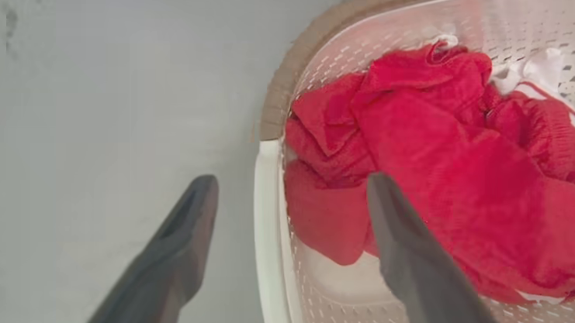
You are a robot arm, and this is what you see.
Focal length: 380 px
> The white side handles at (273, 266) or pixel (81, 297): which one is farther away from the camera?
pixel (81, 297)
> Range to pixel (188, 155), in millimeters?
321 mm
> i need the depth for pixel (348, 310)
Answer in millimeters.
306 mm
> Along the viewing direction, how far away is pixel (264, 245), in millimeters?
170 mm
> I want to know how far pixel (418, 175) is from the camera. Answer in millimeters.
282 mm
